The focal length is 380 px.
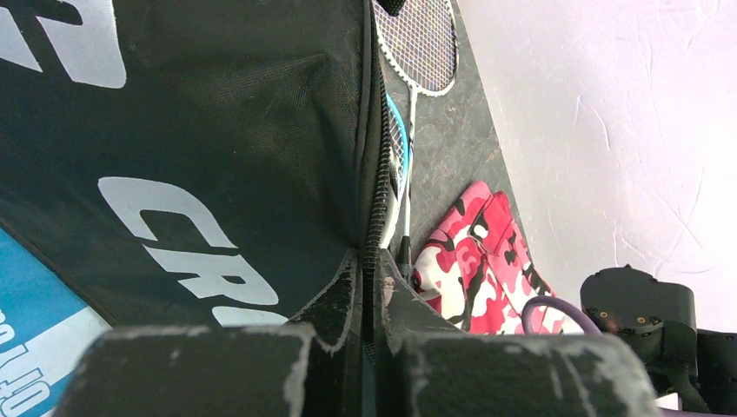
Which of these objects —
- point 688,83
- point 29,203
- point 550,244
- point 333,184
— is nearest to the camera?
point 333,184

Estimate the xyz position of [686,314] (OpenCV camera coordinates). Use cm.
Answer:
(20.7, 6.9, 24.8)

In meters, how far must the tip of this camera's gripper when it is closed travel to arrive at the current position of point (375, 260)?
0.028

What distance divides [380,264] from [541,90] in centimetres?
65.8

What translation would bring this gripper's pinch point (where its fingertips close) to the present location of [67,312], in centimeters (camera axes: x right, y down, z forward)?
(-17.6, 4.1, 6.6)

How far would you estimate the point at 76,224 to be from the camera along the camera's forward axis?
203 mm

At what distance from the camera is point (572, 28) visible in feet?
1.981

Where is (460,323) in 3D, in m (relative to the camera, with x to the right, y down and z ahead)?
(0.112, 0.149, 0.490)

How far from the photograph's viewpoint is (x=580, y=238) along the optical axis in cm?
69.9

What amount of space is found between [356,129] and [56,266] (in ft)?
0.684

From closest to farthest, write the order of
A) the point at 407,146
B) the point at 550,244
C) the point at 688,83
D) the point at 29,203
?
the point at 29,203
the point at 407,146
the point at 688,83
the point at 550,244

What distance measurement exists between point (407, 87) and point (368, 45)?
16.48 inches

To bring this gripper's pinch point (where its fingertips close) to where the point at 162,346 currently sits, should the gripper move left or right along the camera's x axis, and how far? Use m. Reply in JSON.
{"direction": "left", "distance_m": 0.017}

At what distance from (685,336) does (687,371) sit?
0.037 meters

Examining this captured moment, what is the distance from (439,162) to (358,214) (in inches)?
17.40

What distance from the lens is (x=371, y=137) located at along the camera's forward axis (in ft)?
0.394

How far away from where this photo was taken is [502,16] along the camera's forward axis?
663 millimetres

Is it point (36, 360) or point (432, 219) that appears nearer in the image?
point (36, 360)

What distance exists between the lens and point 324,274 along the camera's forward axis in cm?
16.9

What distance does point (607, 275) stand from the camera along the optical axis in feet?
0.942

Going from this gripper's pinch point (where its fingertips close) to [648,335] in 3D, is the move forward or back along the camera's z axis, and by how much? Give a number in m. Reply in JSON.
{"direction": "forward", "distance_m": 0.103}

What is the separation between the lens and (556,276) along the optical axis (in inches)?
29.53

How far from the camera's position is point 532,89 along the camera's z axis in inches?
26.39

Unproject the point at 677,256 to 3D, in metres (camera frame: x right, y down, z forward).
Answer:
(0.498, 0.077, 0.611)

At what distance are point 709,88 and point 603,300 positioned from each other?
0.461 m

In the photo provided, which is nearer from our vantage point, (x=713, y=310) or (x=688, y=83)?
(x=688, y=83)
